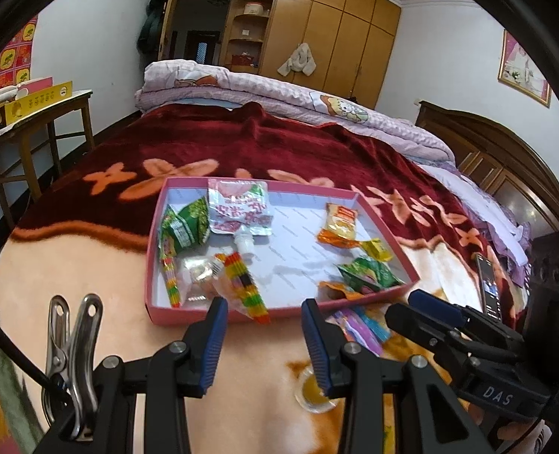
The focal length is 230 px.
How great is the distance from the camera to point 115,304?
0.148 metres

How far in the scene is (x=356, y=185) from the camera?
1.537ft

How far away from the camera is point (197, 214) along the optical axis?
20.0 cm

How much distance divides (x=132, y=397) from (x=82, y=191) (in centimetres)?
32.2

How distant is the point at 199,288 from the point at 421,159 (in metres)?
1.445

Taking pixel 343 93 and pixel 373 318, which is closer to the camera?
pixel 373 318

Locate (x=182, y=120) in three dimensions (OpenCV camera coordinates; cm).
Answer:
(-28.8, -33.4, 60.3)

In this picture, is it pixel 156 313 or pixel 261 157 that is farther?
pixel 261 157

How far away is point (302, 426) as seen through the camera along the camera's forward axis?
11.6cm

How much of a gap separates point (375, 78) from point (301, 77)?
100.6cm

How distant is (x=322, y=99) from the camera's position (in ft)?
3.224

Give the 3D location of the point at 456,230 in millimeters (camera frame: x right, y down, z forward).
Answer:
(481, -2, 483)

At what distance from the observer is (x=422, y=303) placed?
0.532 ft

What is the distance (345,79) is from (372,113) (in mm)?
1835

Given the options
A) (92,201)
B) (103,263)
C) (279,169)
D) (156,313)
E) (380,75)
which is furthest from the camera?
(380,75)

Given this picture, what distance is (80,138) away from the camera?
1.166 metres

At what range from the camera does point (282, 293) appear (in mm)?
203

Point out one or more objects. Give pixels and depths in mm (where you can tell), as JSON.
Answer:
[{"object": "folded quilt", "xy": [272, 90], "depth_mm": 893}, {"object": "phone", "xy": [488, 284]}, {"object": "spouted pouch", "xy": [239, 206], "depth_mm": 239}, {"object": "pink tray", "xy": [183, 314], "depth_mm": 139}, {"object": "wooden side table", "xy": [29, 121]}]
